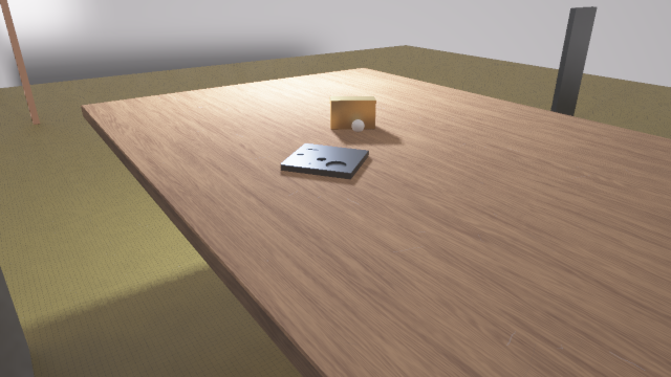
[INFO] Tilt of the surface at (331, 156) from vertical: 89°
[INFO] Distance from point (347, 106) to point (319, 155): 19.0 cm
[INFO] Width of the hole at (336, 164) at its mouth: 3.3 cm
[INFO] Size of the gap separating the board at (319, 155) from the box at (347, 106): 12.3 cm
